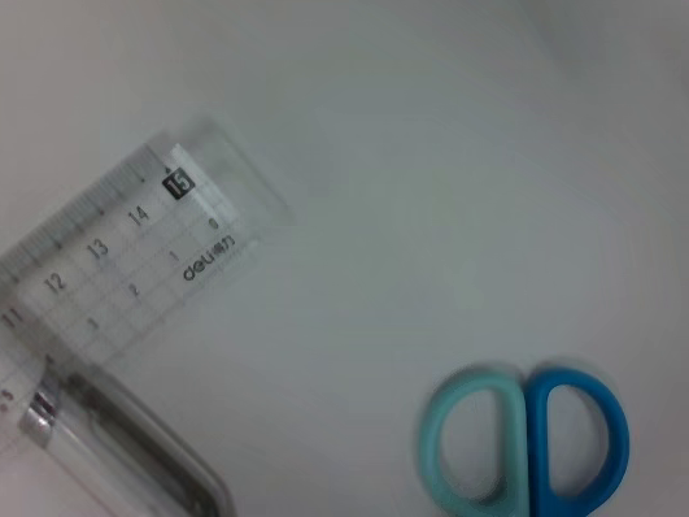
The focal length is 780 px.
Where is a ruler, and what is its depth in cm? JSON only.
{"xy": [91, 282], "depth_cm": 15.6}
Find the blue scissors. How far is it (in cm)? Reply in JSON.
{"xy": [526, 494], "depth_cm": 18.7}
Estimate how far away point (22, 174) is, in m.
0.166
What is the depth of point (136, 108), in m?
0.174
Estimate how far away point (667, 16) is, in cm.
22.2
